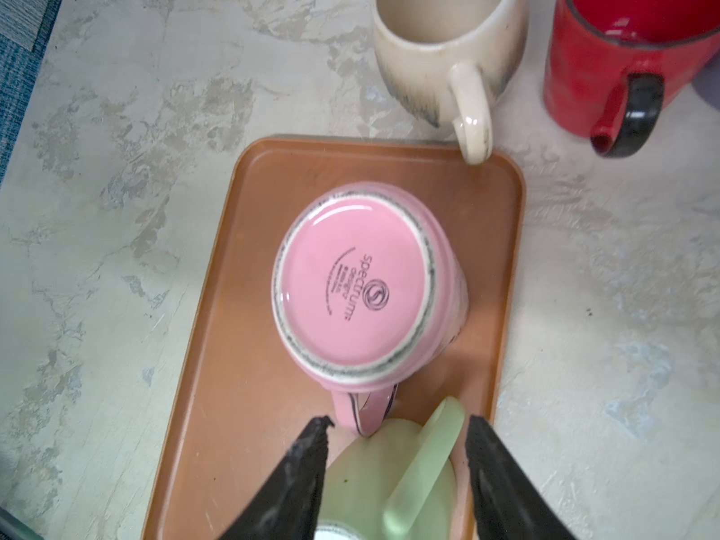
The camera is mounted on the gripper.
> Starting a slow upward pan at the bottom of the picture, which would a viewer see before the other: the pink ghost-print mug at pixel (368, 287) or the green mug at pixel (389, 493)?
the green mug
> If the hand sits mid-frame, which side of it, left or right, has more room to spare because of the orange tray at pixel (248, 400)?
right
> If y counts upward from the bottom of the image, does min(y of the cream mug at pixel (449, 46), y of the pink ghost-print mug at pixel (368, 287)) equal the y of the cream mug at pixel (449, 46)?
no
